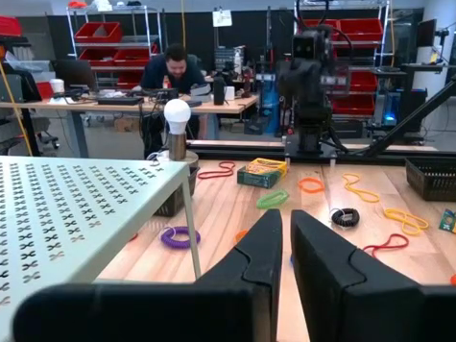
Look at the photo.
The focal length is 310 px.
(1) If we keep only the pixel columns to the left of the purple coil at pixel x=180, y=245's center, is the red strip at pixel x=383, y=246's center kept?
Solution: no
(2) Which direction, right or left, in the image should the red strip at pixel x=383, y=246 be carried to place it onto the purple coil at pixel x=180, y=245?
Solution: left
